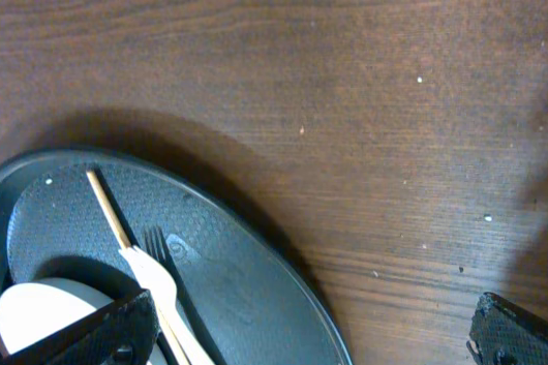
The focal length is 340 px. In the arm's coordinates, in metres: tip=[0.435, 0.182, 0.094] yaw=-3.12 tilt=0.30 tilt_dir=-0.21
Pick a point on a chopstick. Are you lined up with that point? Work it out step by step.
Chopstick: at (107, 208)
Going straight down, the gripper lands at: (368, 186)
Gap right in the image ≈ -0.188 m
Gap up in the image ≈ -0.036 m
Image right, in the arm's axes = (cos(yaw), sin(yaw)) = (cos(-3.12), sin(-3.12)) = (-1.000, -0.022)
Image up, in the arm's axes = (-sin(yaw), cos(yaw)) = (0.022, -1.000)
Move = gap right × image right + gap up × image up = -0.188 × (-1.000, -0.022) + (-0.036) × (0.022, -1.000) = (0.187, 0.040) m
Target = tip + move = (0.435, 0.182) + (0.187, 0.040) = (0.622, 0.222) m
Distance to move = √(0.187² + 0.040²) = 0.191 m
Lined up (within 0.02 m)? 0.191 ≥ 0.02, so no
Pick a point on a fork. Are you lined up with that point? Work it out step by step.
Fork: at (155, 279)
Going straight down, the gripper lands at: (368, 186)
Gap right in the image ≈ -0.155 m
Gap up in the image ≈ -0.092 m
Image right, in the arm's axes = (cos(yaw), sin(yaw)) = (cos(-3.12), sin(-3.12)) = (-1.000, -0.022)
Image up, in the arm's axes = (-sin(yaw), cos(yaw)) = (0.022, -1.000)
Move = gap right × image right + gap up × image up = -0.155 × (-1.000, -0.022) + (-0.092) × (0.022, -1.000) = (0.153, 0.095) m
Target = tip + move = (0.435, 0.182) + (0.153, 0.095) = (0.588, 0.277) m
Distance to move = √(0.153² + 0.095²) = 0.180 m
Lined up (within 0.02 m)? 0.180 ≥ 0.02, so no
